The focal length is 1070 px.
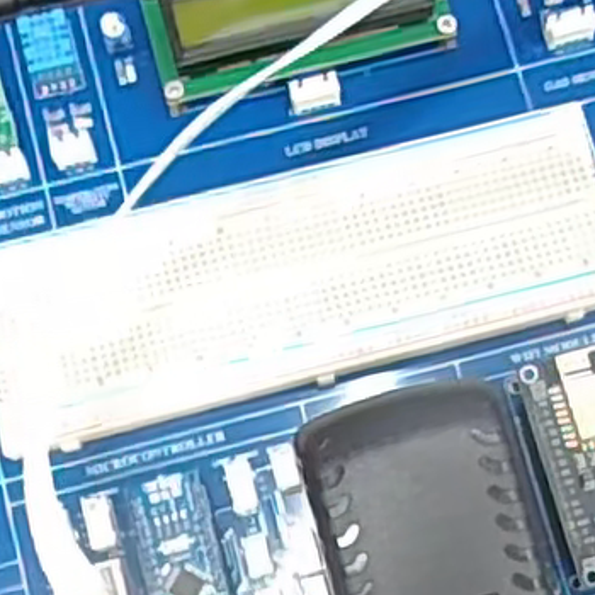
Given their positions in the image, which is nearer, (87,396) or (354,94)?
(87,396)

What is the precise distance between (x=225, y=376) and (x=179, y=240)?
0.125 ft

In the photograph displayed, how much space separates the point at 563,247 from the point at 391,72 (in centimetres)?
6.9

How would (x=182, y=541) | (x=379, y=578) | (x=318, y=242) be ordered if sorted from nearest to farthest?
(x=379, y=578)
(x=182, y=541)
(x=318, y=242)

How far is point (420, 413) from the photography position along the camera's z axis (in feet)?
0.787

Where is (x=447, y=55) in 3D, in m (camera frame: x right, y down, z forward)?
(0.042, -0.066, 0.304)

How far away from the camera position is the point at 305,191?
286 millimetres

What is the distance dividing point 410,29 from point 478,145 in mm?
39

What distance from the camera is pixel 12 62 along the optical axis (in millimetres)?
304

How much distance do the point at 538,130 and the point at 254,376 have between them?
9.9 cm

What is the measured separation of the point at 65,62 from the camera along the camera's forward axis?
0.306 m

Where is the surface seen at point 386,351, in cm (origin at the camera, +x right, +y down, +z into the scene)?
(2.3, 1.4, 27.5)

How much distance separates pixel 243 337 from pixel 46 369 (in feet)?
0.166

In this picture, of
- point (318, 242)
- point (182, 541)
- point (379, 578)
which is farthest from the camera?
point (318, 242)

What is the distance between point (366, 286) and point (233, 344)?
0.122ft

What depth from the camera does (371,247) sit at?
0.925 feet

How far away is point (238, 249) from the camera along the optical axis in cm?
28.3

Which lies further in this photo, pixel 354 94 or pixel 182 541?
pixel 354 94

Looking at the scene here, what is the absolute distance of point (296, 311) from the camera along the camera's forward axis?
275 mm

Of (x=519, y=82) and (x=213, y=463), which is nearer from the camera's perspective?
(x=213, y=463)

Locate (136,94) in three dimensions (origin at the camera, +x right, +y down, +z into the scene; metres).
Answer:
(-0.043, -0.055, 0.307)

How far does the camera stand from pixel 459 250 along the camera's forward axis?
0.921ft

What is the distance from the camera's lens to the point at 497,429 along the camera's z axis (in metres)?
0.240
